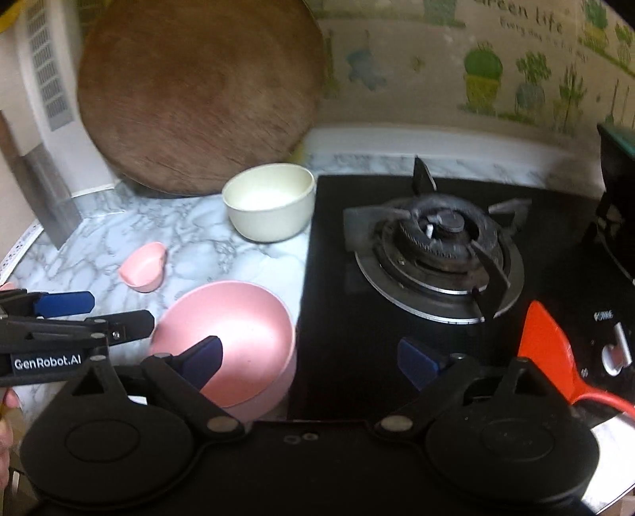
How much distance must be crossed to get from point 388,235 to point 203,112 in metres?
0.293

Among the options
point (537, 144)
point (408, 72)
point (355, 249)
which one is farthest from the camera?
point (537, 144)

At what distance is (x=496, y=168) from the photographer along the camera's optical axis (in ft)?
1.507

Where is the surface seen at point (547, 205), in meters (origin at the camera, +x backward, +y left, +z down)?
(-0.367, -0.394, -0.107)

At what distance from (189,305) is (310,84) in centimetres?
29.9

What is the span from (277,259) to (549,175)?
0.578 metres

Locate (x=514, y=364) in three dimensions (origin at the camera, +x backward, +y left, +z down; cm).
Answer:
(-7.5, -6.5, 3.0)

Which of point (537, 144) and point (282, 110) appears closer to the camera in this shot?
point (282, 110)

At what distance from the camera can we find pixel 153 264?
0.337 m

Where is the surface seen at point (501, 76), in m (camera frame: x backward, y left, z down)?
(-0.355, -0.334, -0.340)

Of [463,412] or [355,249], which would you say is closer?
[463,412]

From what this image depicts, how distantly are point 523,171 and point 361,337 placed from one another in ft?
1.652

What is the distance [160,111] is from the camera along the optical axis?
33.1cm

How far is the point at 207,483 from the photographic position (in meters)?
0.039

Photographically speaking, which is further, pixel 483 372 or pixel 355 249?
pixel 355 249

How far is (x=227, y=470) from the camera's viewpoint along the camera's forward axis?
0.043 meters

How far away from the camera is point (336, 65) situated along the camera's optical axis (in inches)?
15.68

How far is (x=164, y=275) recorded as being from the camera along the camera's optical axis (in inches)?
12.99

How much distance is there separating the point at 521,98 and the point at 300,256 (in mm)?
502

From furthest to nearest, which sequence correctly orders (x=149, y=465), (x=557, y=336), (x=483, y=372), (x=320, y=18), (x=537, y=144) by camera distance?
(x=537, y=144) > (x=320, y=18) > (x=557, y=336) > (x=483, y=372) > (x=149, y=465)

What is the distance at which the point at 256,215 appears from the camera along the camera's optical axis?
310 mm

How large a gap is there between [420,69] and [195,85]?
35.2 centimetres

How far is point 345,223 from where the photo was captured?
0.280 metres
